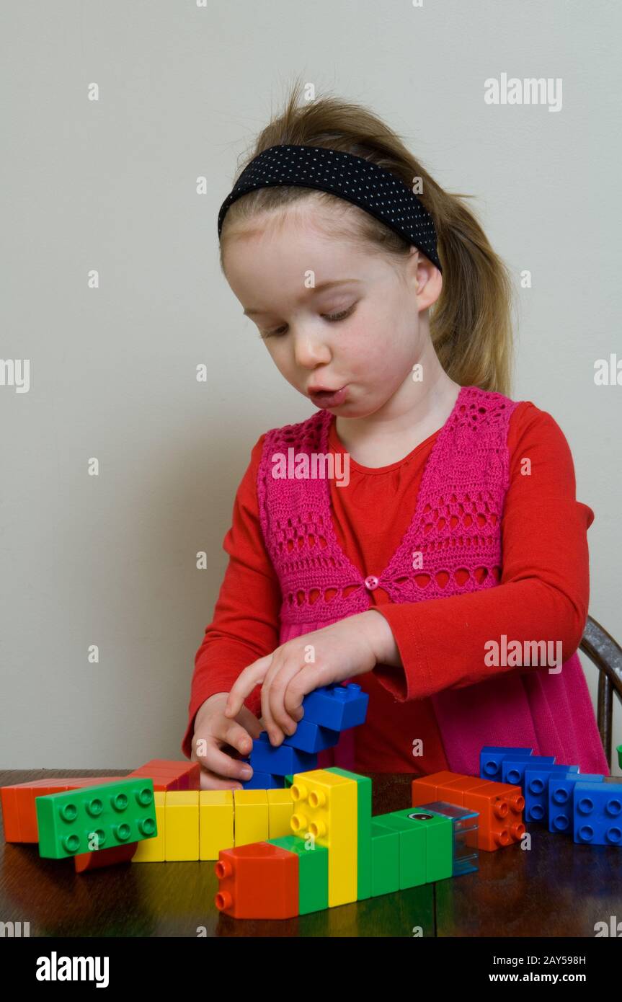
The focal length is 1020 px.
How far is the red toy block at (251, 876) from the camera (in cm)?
58.3
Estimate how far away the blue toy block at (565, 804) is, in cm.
72.4
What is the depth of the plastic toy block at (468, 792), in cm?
73.2
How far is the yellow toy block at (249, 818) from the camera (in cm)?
69.1
